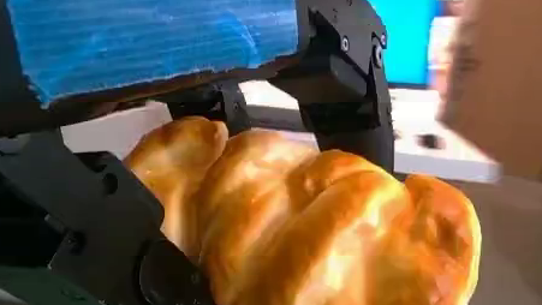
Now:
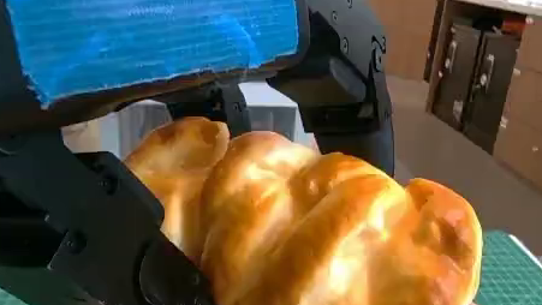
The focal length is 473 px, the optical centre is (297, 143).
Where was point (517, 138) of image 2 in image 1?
out of view
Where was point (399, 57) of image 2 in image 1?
[517, 155]
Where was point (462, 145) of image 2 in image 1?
out of view
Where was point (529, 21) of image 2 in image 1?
out of view
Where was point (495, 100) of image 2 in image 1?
out of view
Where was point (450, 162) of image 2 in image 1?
out of view
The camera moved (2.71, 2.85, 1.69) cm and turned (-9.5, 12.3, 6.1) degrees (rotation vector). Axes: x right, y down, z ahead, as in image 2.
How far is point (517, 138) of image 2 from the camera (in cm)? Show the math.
In image 1: out of view, so can't triangulate
Depth by eye ≈ 215.4 cm
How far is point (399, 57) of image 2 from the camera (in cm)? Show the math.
In image 1: (517, 155)
Lens distortion: small
Corrected for the turn = (517, 155) rotated by (9.5, -12.3, -6.1) degrees = (401, 61)
Parallax in y = 61 − 57 = 4 px, too small to triangulate
Depth by eye ≈ 328.9 cm
